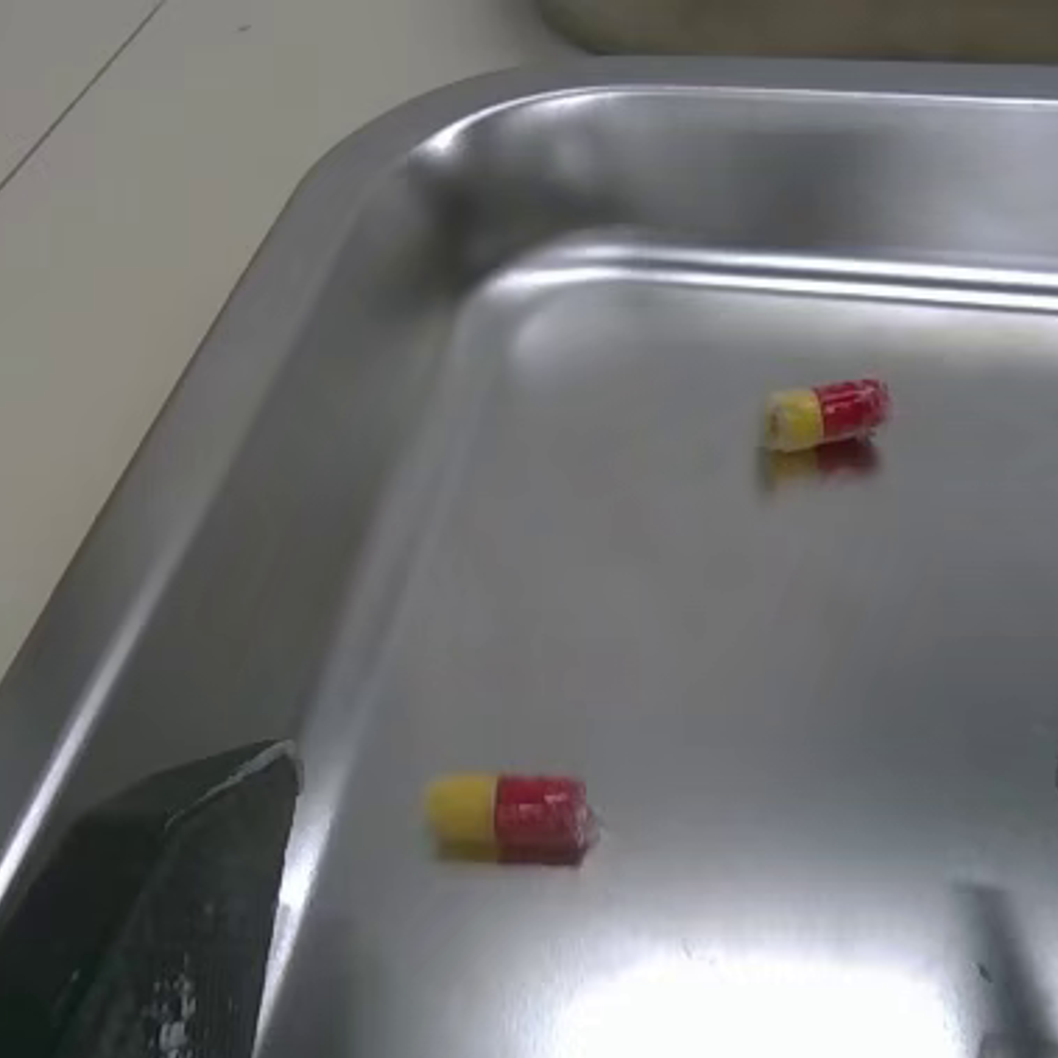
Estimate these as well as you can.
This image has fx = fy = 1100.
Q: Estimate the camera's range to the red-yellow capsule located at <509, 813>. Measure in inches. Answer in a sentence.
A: The distance between the lens and the red-yellow capsule located at <509, 813> is 4.8 in.
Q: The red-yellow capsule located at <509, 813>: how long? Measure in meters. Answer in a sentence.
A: Tip to tip, the red-yellow capsule located at <509, 813> measures about 0.019 m.
